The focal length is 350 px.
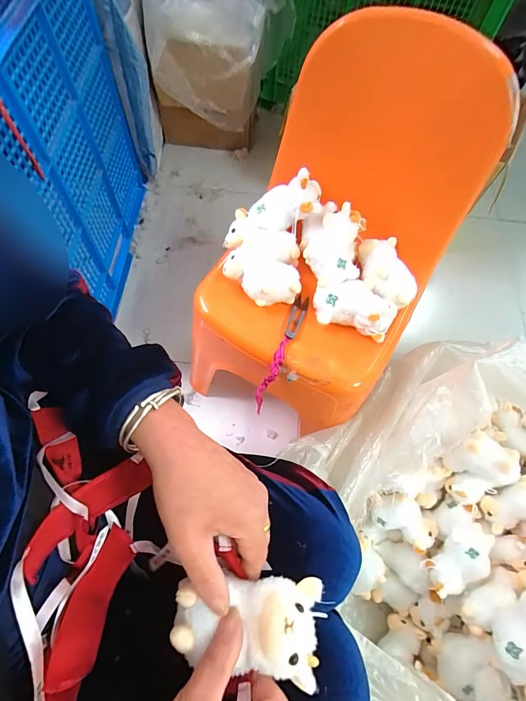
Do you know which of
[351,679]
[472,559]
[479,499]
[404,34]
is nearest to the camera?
[351,679]

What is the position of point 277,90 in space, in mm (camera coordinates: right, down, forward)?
(43, -837, 1193)

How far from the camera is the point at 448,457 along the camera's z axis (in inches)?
25.60

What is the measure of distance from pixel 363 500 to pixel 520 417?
0.36m

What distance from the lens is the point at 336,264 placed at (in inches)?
21.77

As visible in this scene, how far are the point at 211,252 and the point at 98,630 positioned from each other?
880mm

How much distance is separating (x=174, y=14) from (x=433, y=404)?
0.97 metres

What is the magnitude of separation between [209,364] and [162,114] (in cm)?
81.4

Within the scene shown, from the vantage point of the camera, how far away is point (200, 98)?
98.1 centimetres

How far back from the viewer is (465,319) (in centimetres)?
115.4

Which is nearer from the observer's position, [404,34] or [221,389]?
[404,34]

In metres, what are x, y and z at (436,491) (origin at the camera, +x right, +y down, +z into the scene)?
(0.336, 0.275, 0.682)

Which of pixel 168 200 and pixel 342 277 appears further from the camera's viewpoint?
pixel 168 200

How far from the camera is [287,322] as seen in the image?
1.851 ft

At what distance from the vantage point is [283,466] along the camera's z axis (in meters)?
0.39

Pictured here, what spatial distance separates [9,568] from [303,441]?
0.43 m

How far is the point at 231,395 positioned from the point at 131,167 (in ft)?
2.21

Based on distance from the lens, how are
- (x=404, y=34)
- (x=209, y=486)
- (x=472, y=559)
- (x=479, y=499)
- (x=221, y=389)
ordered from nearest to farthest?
1. (x=209, y=486)
2. (x=404, y=34)
3. (x=472, y=559)
4. (x=479, y=499)
5. (x=221, y=389)

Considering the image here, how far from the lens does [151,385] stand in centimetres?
28.2

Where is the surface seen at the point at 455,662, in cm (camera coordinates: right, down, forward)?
(31.2, 50.7, 55.5)

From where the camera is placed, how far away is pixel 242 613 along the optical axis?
24.7cm

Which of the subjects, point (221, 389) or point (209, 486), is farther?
point (221, 389)

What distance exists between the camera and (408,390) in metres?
0.62
